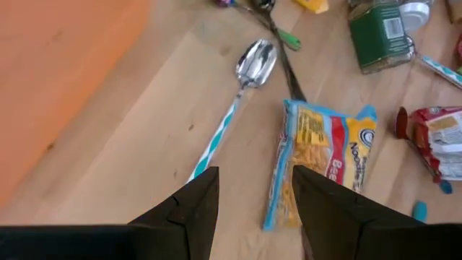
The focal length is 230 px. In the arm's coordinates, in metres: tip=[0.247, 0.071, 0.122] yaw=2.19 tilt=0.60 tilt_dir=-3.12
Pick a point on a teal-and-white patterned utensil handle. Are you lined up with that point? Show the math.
Teal-and-white patterned utensil handle: at (204, 161)
Where the gripper would land if lowered straight down: (196, 169)
Error right in the picture ≈ 0.008 m
Error up in the picture ≈ 0.008 m
Picture right, in the arm's axes = (cos(yaw), sin(yaw)) = (cos(2.19), sin(2.19)) = (-0.580, 0.814)
Picture up, in the arm's axes = (-sin(yaw), cos(yaw)) = (-0.814, -0.580)
Move = error right × picture right + error up × picture up = 0.008 × (-0.580, 0.814) + 0.008 × (-0.814, -0.580) = (-0.011, 0.002) m
Target = tip + move = (0.247, 0.071) + (-0.011, 0.002) = (0.236, 0.073) m
Distance to move = √((-0.011)² + 0.002²) = 0.011 m
Lined up (within 0.02 m)? 0.011 < 0.02, so yes
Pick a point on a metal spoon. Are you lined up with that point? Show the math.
Metal spoon: at (257, 61)
Where the gripper would land if lowered straight down: (196, 169)
Error right in the picture ≈ 0.062 m
Error up in the picture ≈ 0.116 m
Picture right, in the arm's axes = (cos(yaw), sin(yaw)) = (cos(2.19), sin(2.19)) = (-0.580, 0.814)
Picture up, in the arm's axes = (-sin(yaw), cos(yaw)) = (-0.814, -0.580)
Move = error right × picture right + error up × picture up = 0.062 × (-0.580, 0.814) + 0.116 × (-0.814, -0.580) = (-0.130, -0.017) m
Target = tip + move = (0.247, 0.071) + (-0.130, -0.017) = (0.117, 0.054) m
Distance to move = √((-0.130)² + (-0.017)²) = 0.131 m
Lined up (within 0.02 m)? 0.131 ≥ 0.02, so no
